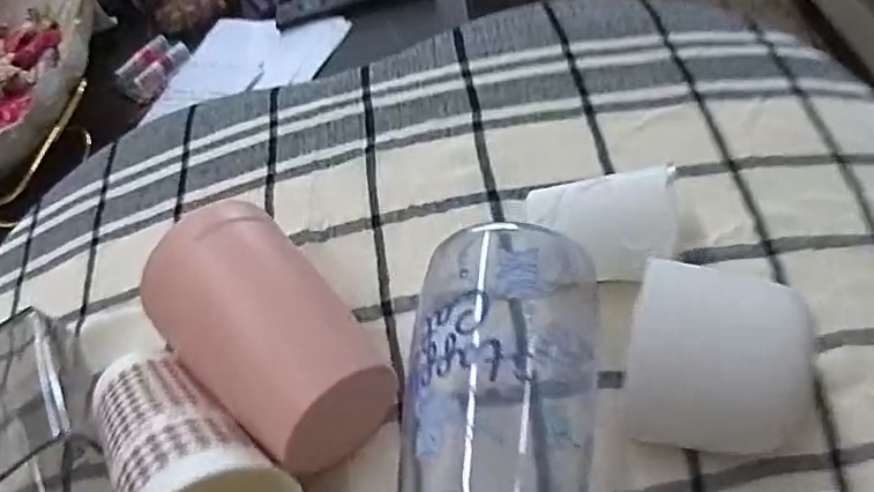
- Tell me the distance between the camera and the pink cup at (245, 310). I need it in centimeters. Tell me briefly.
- 26.2 cm.
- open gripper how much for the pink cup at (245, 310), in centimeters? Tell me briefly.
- Something like 6.3 cm.
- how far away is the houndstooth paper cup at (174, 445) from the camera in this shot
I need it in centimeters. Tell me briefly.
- 23.1 cm from the camera.
